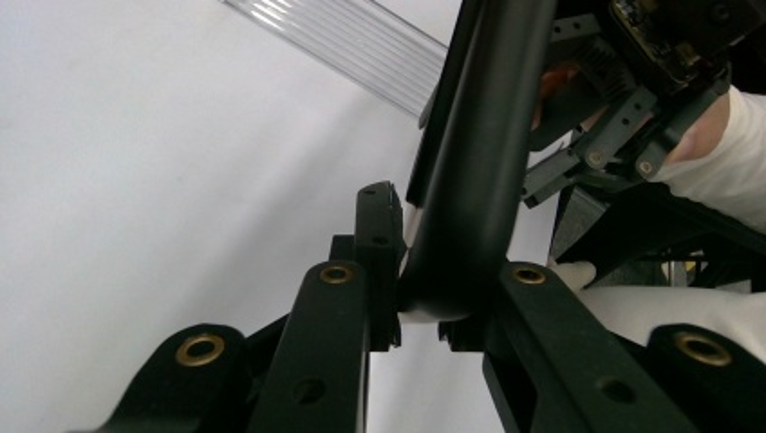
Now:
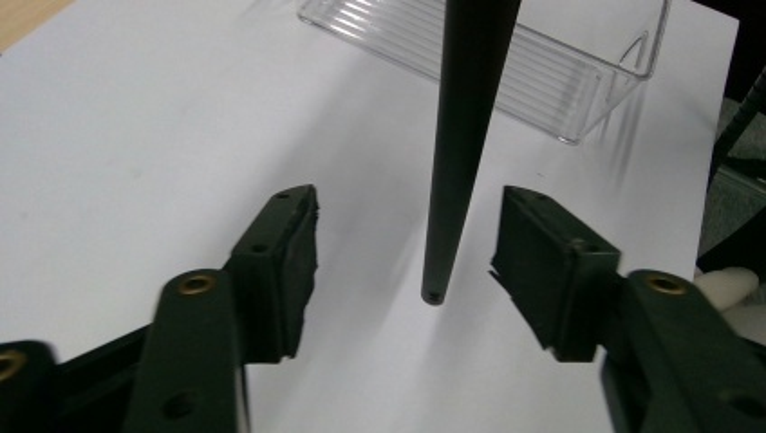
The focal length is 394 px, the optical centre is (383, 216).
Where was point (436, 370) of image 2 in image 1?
hidden
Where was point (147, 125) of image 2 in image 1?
[21, 73]
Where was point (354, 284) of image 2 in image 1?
[252, 252]
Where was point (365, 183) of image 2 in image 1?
[269, 158]
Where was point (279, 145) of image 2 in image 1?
[180, 113]
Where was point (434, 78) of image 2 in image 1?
[342, 71]
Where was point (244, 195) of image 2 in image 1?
[138, 159]
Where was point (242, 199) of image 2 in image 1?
[136, 162]
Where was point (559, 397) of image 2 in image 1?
[437, 358]
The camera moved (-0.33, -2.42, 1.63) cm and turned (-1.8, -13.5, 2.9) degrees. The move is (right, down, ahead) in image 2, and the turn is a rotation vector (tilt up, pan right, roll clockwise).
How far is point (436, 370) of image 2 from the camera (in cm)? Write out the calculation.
In image 1: hidden, so can't triangulate
Estimated depth ≈ 22.3 cm
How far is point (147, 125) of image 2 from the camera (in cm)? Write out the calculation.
In image 1: (21, 73)
Lens distortion: small
Corrected for the turn = (21, 73) rotated by (1.8, 13.5, -2.9) degrees = (156, 97)
Shift in y = 97 − 125 = -28 px
Pixels from centre = 97 − 216 = -119 px
Depth = (focal length × move down − pixels from centre × move ahead) ÷ shift = (394 × (-2.42) − (-119) × 1.63) ÷ (-28) = (-953.48 − (-193.97)) ÷ (-28) = -759.51 ÷ (-28) = 27.1 cm
